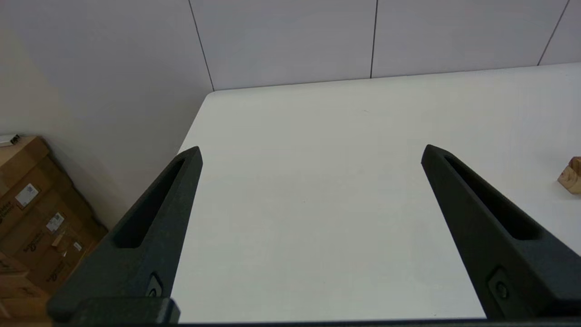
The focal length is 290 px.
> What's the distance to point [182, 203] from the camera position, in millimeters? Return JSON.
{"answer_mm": 97}
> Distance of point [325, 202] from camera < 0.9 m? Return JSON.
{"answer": true}
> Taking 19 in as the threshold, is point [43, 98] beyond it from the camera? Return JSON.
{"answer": true}
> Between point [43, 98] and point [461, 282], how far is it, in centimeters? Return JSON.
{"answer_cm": 109.3}
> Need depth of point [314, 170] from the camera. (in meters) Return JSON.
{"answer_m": 0.479}
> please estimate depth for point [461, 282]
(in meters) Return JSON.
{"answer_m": 0.322}
